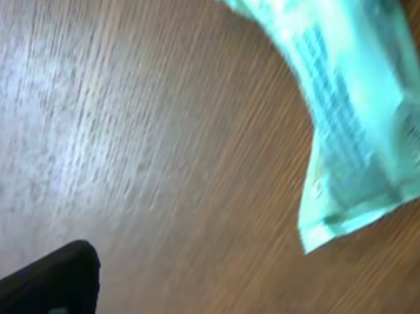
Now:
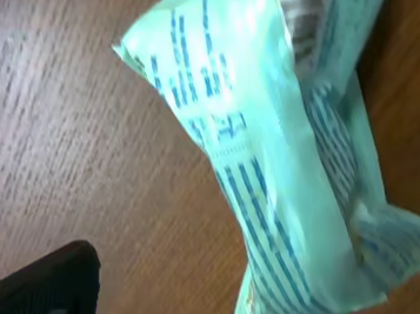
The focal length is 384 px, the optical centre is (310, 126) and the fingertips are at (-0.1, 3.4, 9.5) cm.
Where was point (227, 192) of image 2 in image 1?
[293, 60]
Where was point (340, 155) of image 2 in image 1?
[386, 35]
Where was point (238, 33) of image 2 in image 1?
out of view
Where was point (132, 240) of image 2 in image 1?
[200, 172]
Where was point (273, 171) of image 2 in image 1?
[331, 31]
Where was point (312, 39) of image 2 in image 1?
out of view
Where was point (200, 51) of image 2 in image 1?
out of view
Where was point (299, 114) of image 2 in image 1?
out of view
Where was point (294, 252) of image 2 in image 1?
[354, 107]
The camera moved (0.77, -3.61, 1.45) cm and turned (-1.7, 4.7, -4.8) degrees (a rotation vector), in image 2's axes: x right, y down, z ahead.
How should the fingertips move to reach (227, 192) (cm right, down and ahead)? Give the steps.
Same point in image 1: (293, 60)
Lens distortion: small
With the camera's turn undone = (293, 60) rotated by (1.7, -4.7, 4.8) degrees = (267, 45)
Disparity in y = 45 - 192 = -147 px
Pixels from centre = 45 - 126 = -81 px
Depth = (focal length * move down - pixels from centre * move ahead) / disparity = (384 * (-3.61) - (-81) * 1.45) / (-147) = (-1386.24 - (-117.45)) / (-147) = -1268.79 / (-147) = 8.6 cm
Right of the camera = (x - centre x) * depth / focal length = (227 - 310) * 8.6 / 384 = -1.9 cm
Down from the camera = (y - centre y) * depth / focal length = (192 - 126) * 8.6 / 384 = 1.5 cm
Offset = (right, down, depth) - fingertips = (-1.9, 1.5, 8.6) - (-0.1, 3.4, 9.5) = (-1.8, -1.9, -0.9) cm
Between the fingers? no
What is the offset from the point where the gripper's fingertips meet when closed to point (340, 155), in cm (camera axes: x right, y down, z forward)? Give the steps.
Same point in image 1: (386, 35)
Lens distortion: small
With the camera's turn undone = (386, 35) rotated by (1.7, -4.7, 4.8) degrees = (362, 30)
Disparity in y = 30 - 155 = -125 px
Pixels from centre = 30 - 126 = -96 px
Depth = (focal length * move down - pixels from centre * move ahead) / disparity = (384 * (-3.61) - (-96) * 1.45) / (-125) = (-1386.24 - (-139.2)) / (-125) = -1247.04 / (-125) = 10.0 cm
Right of the camera = (x - centre x) * depth / focal length = (340 - 310) * 10.0 / 384 = 0.8 cm
Down from the camera = (y - centre y) * depth / focal length = (155 - 126) * 10.0 / 384 = 0.8 cm
Offset = (right, down, depth) - fingertips = (0.8, 0.8, 10.0) - (-0.1, 3.4, 9.5) = (0.9, -2.6, 0.5) cm
Between the fingers? no
